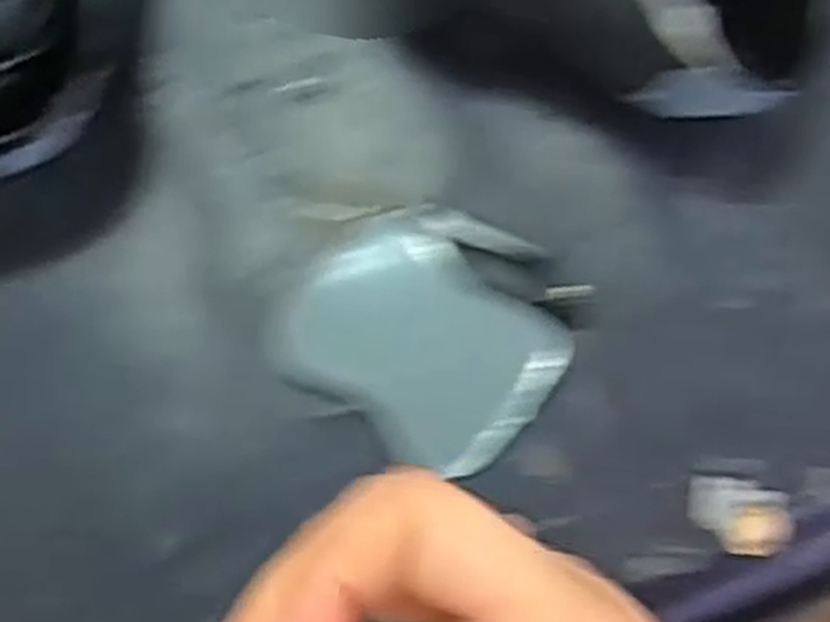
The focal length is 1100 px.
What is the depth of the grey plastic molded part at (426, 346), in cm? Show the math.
Edge pixels: (321, 254), (536, 419)
Real span ≈ 8.5 cm
Span in pixels = √((536 − 321)² + (419 − 254)²) = 271 px
Depth = focal length × real span / span in pixels = 1100 × 8.5 / 271 = 34.5 cm
